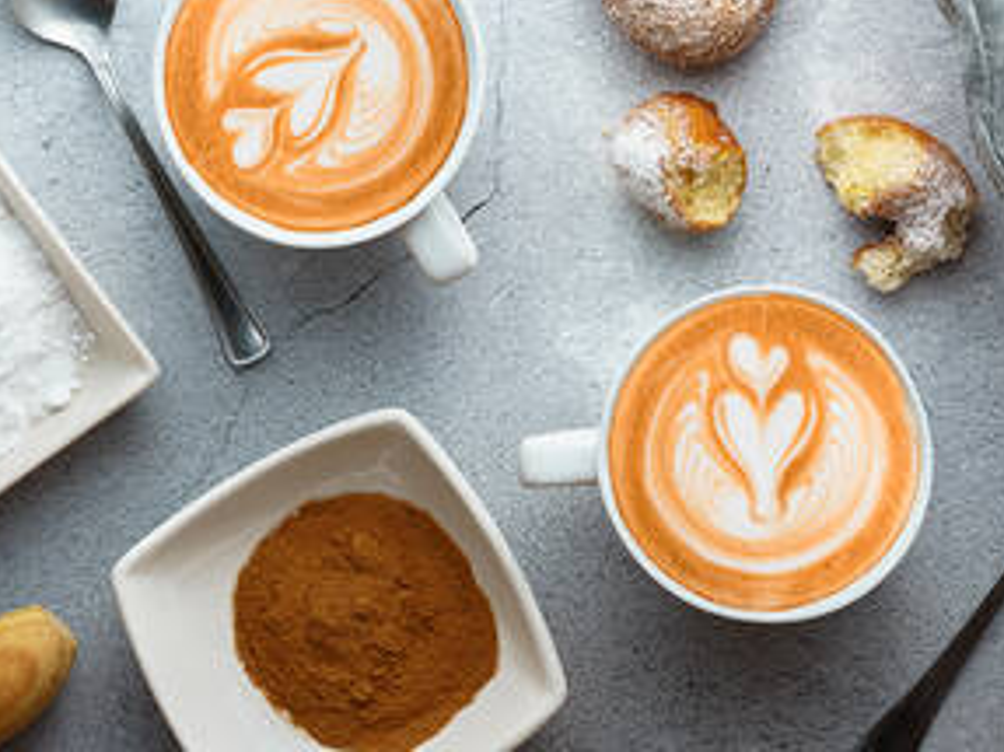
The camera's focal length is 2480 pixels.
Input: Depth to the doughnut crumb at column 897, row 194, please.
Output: 74.2 cm.
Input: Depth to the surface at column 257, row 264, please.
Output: 75.8 cm.
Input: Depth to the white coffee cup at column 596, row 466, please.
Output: 71.0 cm.
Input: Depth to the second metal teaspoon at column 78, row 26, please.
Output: 74.9 cm.
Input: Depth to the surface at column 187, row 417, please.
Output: 75.2 cm.
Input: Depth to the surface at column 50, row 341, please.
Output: 72.6 cm.
